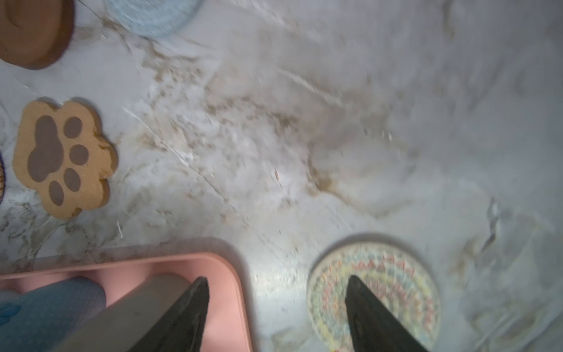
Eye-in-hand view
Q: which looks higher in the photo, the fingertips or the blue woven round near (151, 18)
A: The blue woven round near (151, 18).
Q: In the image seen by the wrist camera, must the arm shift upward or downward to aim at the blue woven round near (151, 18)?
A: Up.
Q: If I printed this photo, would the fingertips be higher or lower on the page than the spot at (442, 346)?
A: Higher.
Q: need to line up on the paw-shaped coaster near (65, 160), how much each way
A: Left: 22.1 centimeters / up: 0.9 centimeters.
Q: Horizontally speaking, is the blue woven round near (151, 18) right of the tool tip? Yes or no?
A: No.
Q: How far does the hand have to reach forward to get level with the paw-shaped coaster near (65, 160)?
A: Roughly 12.4 centimeters.
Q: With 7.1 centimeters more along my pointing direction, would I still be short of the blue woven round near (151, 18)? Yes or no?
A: Yes.
